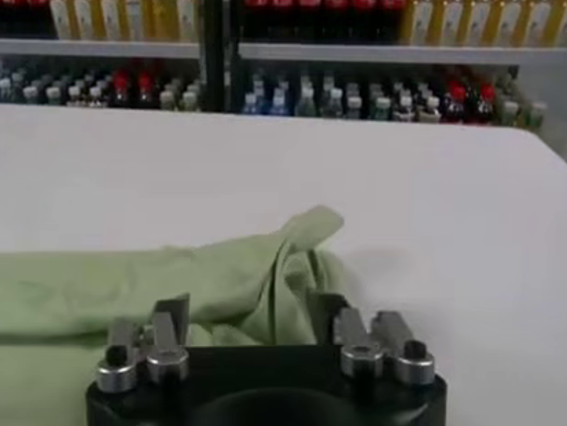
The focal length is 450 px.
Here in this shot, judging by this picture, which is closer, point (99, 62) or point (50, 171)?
point (50, 171)

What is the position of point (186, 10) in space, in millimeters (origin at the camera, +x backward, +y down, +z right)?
(-1202, -549, -266)

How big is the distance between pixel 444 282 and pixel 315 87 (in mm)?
1144

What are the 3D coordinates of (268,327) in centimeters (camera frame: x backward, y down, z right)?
(-28.7, 7.2, -1.0)

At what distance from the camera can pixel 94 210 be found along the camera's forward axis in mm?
414

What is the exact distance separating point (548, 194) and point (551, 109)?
3.724 ft

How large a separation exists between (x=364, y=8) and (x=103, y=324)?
1162mm

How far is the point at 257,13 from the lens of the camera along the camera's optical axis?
121.5cm

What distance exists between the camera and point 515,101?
1.399m

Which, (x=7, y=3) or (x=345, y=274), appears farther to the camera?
(x=7, y=3)

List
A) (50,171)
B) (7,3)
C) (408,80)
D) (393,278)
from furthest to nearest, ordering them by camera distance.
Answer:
(408,80) → (7,3) → (50,171) → (393,278)

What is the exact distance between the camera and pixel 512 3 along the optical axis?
1.202m

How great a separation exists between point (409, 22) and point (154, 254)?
1.123m

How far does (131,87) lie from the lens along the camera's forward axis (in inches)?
52.62

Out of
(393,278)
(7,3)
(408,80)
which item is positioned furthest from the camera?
(408,80)

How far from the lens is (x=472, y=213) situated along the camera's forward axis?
441 mm

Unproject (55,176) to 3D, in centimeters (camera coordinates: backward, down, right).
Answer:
(-46.4, -3.9, -24.6)

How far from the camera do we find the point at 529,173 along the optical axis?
0.507 m

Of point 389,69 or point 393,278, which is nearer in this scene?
point 393,278

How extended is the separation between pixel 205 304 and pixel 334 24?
112.2cm

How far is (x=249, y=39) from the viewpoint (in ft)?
4.010

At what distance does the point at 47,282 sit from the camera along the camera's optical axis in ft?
1.026

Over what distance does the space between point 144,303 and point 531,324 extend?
0.868ft
